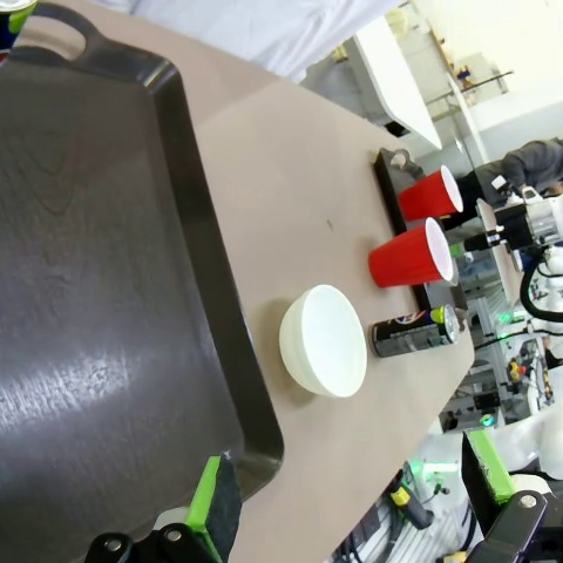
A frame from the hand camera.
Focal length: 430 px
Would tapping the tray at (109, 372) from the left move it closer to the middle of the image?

Yes.

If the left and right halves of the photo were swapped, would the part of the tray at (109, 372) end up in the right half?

Yes.

